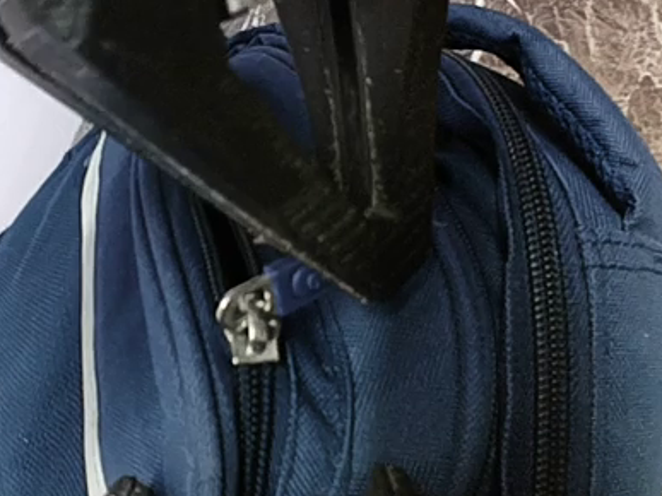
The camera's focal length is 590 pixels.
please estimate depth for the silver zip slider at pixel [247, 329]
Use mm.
99 millimetres.

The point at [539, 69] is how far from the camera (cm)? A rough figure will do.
Looks like 13 centimetres.

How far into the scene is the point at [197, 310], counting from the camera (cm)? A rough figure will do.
The point at [197, 310] sits about 10 centimetres away.

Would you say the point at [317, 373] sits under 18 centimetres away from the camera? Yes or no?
Yes

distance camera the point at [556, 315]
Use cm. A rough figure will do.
Its depth is about 10 centimetres.

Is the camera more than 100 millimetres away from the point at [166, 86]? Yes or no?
No

